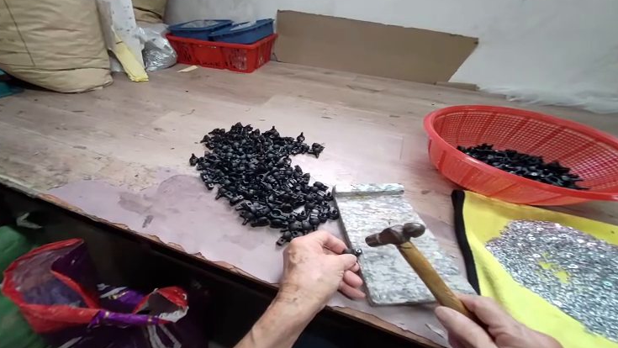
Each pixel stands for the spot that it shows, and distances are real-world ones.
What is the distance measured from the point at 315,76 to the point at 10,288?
3.342 feet

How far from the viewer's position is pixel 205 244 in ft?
1.05

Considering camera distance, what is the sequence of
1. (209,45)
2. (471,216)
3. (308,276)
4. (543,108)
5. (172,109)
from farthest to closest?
1. (543,108)
2. (209,45)
3. (172,109)
4. (471,216)
5. (308,276)

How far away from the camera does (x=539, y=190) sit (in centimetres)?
39.2

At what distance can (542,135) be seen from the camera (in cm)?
58.7

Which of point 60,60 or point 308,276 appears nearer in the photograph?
point 308,276

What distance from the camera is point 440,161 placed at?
18.68 inches

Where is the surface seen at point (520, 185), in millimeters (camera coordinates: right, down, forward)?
(266, 21, 393)

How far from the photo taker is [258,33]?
2.577ft

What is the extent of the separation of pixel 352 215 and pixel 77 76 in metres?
0.81

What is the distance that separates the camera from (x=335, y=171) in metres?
0.49

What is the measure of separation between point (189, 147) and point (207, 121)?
125 millimetres

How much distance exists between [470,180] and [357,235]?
0.711 feet

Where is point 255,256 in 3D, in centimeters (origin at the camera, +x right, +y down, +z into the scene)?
(-6.6, 13.4, 31.6)

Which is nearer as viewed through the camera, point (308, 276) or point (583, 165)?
point (308, 276)

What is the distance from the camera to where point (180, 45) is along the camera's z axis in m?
0.84

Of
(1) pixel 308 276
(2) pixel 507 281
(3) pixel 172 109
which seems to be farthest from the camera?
(3) pixel 172 109

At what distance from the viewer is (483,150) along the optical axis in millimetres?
591

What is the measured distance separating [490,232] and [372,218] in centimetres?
16.3

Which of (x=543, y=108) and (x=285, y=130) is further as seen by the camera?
(x=543, y=108)

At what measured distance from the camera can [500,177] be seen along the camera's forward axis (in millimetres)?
397

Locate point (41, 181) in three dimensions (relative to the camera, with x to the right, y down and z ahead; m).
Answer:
(-0.436, 0.015, 0.365)

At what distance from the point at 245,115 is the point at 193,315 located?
712mm
